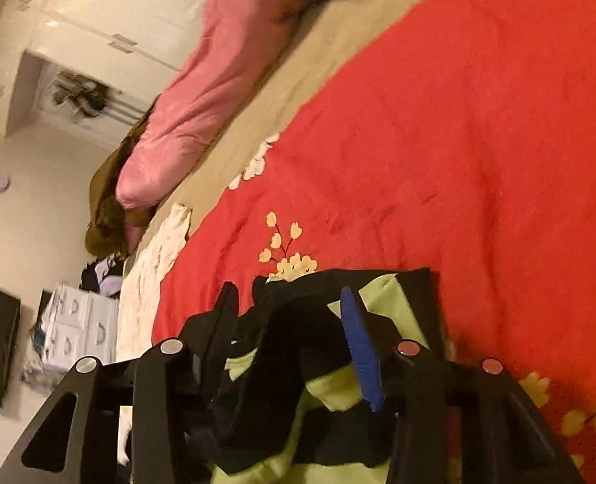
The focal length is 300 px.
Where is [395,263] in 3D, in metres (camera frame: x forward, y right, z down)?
(0.195, 0.067, 0.015)

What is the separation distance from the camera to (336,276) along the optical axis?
223 mm

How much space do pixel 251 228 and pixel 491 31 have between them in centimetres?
33.5

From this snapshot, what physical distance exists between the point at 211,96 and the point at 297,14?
0.278m

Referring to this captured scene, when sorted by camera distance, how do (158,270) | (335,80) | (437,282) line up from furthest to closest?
1. (158,270)
2. (335,80)
3. (437,282)

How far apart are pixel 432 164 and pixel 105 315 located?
1.921m

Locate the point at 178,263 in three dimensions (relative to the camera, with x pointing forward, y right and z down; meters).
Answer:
(0.497, -0.214, 0.041)

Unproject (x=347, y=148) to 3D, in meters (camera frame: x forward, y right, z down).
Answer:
(0.262, 0.047, -0.087)

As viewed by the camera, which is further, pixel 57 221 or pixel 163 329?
pixel 57 221

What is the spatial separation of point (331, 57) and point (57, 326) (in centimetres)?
185.2

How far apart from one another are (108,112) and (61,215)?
1.326m

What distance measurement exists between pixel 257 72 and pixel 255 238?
0.407m

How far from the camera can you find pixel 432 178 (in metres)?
0.187

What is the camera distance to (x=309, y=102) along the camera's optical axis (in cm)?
33.1

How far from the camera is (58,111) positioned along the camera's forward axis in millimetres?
2220

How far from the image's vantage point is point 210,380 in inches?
2.86

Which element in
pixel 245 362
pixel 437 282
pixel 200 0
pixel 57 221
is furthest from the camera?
pixel 57 221

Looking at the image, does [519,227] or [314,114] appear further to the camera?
[314,114]

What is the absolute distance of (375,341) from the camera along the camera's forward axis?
82 millimetres

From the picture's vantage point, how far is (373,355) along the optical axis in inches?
3.00

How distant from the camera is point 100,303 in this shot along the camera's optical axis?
5.011ft

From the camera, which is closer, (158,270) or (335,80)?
(335,80)

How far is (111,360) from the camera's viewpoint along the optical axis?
4.485 feet
